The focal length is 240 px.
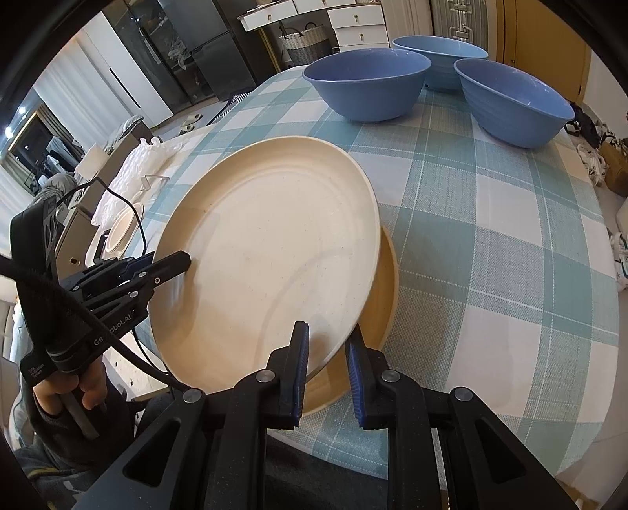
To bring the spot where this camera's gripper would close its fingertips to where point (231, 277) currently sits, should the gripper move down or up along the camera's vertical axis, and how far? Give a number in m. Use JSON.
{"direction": "up", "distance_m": 0.033}

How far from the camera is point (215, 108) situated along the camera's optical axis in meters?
1.808

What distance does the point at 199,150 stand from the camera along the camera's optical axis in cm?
41.3

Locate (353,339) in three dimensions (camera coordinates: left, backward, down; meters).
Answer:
(-0.011, -0.098, 0.028)

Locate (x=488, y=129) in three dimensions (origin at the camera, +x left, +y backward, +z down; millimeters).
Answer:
(-217, -224, -190)

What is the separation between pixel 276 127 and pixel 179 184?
210 mm

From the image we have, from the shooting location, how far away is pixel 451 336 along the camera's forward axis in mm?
168

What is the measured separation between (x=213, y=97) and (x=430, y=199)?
278.8 centimetres

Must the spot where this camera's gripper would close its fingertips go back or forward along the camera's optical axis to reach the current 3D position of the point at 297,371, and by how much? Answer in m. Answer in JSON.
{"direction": "back", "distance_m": 0.050}

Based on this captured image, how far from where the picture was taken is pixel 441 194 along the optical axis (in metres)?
0.222

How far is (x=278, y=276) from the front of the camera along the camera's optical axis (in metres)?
0.163

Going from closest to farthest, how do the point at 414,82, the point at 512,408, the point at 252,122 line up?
the point at 512,408
the point at 414,82
the point at 252,122

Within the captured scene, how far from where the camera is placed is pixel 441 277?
0.189 meters

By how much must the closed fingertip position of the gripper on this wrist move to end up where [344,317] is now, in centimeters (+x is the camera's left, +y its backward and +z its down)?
(-0.9, -0.2, -1.1)

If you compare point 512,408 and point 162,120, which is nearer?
point 512,408

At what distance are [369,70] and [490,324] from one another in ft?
1.322

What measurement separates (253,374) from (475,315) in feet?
0.572

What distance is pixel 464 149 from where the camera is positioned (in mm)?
241

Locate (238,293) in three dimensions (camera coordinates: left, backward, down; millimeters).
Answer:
(65, -170, 16)

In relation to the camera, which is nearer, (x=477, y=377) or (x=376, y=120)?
(x=477, y=377)

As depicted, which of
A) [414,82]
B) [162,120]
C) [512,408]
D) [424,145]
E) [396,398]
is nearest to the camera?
[396,398]

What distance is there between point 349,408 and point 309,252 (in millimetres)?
122

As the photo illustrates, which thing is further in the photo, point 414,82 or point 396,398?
point 414,82

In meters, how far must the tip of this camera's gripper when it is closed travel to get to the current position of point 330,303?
0.022

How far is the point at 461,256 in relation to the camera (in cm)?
19.1

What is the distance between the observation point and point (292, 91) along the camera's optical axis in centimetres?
42.9

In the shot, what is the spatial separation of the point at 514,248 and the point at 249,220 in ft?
0.790
